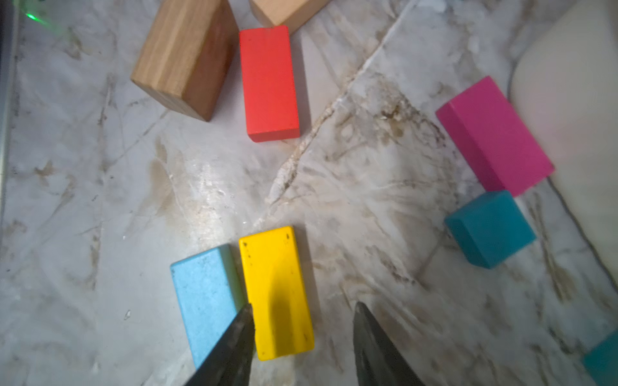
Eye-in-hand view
(1) Suppose the pink block at pixel (503, 153) stays put and the gripper edges right from the camera's view. Does the gap between them shrink?
A: no
B: yes
Solution: B
(2) If the yellow building block at pixel (269, 251) were exchanged with the pink block at pixel (503, 153), would the yellow building block at pixel (269, 251) have to travel rightward in the camera's view?
A: yes
B: no
Solution: A
